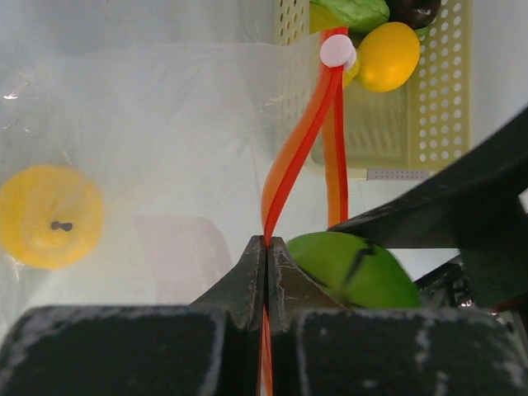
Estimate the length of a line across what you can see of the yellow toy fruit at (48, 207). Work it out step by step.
True span: about 8.5 cm
Edges: (48, 165), (48, 269)
Span in pixels = 269 - 165 = 104 px
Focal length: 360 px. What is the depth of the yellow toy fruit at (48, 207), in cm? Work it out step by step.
Depth = focal length * true span / span in pixels = 360 * 8.5 / 104 = 29.4 cm
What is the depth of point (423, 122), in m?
0.435
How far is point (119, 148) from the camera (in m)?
0.314
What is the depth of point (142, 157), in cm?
32.3
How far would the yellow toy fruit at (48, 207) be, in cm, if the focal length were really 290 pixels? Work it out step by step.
Depth = focal length * true span / span in pixels = 290 * 8.5 / 104 = 23.7 cm
